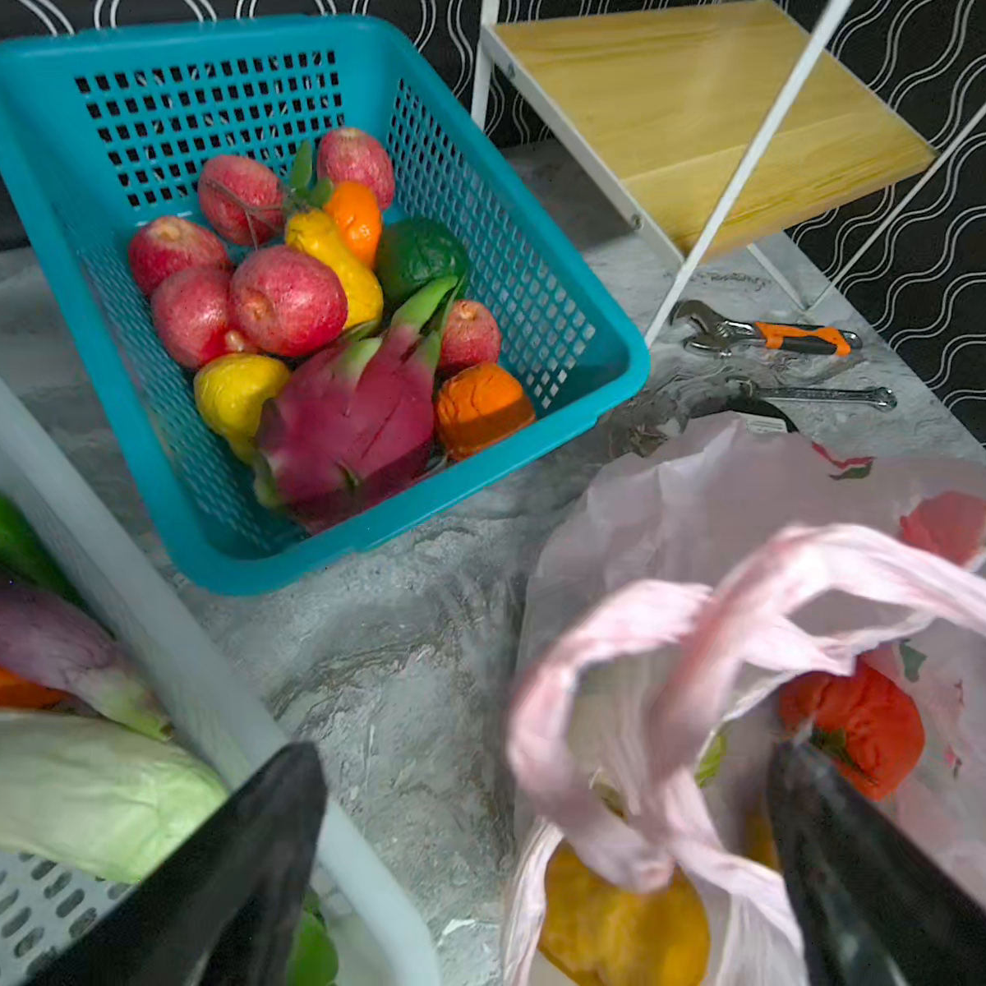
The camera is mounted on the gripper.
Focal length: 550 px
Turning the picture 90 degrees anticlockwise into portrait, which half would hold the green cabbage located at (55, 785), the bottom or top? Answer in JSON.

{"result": "bottom"}

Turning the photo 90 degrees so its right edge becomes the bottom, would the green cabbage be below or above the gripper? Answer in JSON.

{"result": "above"}

